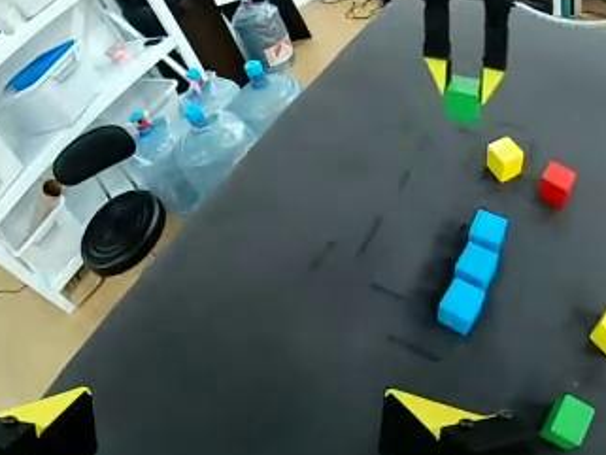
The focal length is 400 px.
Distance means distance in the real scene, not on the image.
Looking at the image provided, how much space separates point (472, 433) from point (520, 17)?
0.766m

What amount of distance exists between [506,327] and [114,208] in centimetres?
119.5

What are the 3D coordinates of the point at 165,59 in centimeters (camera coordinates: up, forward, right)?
(78.1, 162.4, -60.1)

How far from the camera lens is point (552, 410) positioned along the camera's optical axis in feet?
0.803

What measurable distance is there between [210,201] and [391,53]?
378 mm

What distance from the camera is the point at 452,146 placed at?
0.441 metres

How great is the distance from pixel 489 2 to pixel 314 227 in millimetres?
283

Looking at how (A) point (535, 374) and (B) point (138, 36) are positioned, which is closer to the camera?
(A) point (535, 374)

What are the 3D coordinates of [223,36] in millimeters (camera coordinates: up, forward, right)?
(947, 1775, -358)

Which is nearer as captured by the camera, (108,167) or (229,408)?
(229,408)

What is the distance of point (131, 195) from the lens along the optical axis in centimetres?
120.0

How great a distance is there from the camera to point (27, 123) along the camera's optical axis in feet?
4.073

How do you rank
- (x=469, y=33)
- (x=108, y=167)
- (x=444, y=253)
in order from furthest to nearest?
(x=108, y=167)
(x=469, y=33)
(x=444, y=253)

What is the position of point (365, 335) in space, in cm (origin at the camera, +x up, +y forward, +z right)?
(-9.3, 33.7, 5.6)

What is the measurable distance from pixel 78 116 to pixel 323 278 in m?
1.277

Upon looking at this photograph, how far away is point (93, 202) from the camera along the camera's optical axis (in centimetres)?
139.7

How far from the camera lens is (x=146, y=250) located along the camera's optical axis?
3.572 feet

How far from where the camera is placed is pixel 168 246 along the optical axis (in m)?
0.466

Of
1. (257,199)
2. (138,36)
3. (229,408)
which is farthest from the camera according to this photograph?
(138,36)

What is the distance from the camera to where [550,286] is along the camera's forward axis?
1.018ft

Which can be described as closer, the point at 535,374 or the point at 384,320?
the point at 535,374

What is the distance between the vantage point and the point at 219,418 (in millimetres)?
321

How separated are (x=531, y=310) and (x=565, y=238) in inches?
3.49
